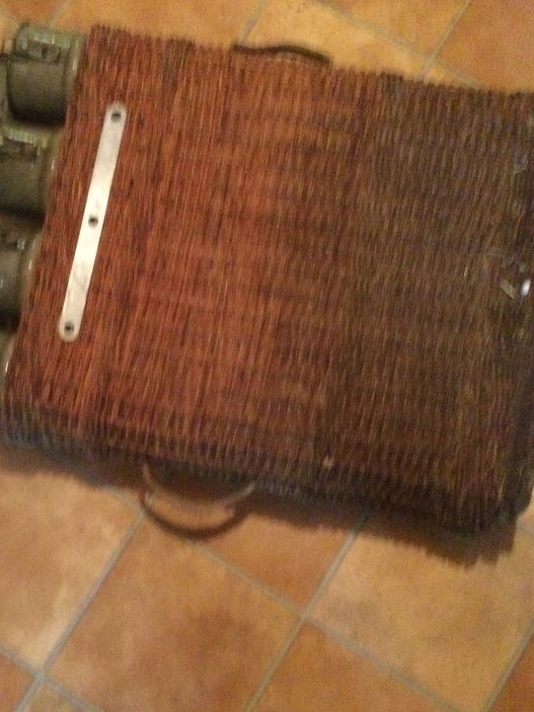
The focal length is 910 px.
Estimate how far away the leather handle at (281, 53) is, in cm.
96.7
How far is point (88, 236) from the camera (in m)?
0.909
